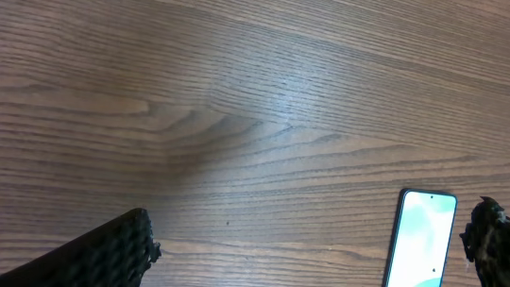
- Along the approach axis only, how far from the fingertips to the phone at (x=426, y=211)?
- 0.200 metres.
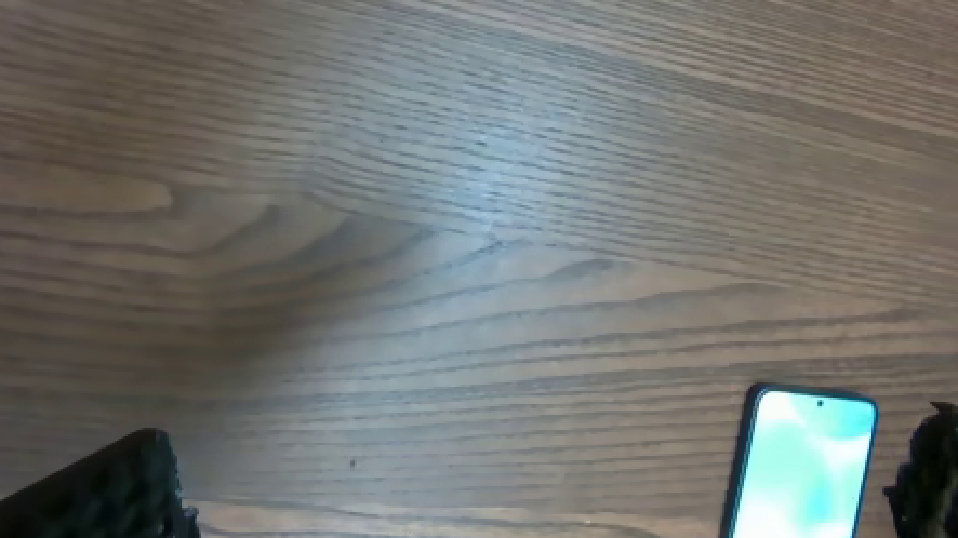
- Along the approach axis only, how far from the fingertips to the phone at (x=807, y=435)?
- 0.198 metres.
